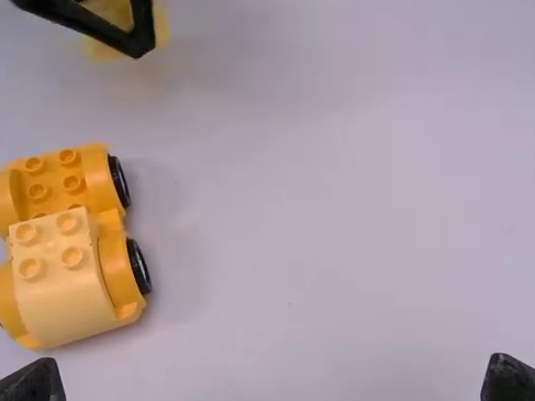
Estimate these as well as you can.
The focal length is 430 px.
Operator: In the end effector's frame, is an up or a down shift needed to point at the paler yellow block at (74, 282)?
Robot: Down.
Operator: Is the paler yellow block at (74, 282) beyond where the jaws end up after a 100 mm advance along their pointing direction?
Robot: No.
